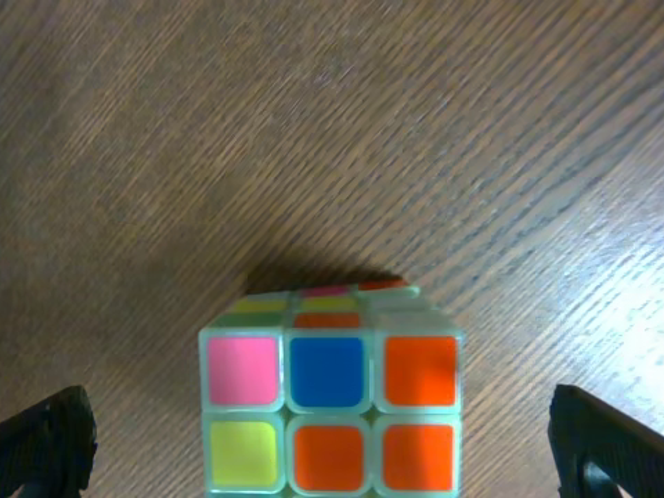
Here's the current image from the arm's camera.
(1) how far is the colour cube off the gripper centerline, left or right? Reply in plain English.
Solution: 5 mm right, roughly.
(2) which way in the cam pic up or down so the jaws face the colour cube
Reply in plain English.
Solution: Nudge it up.
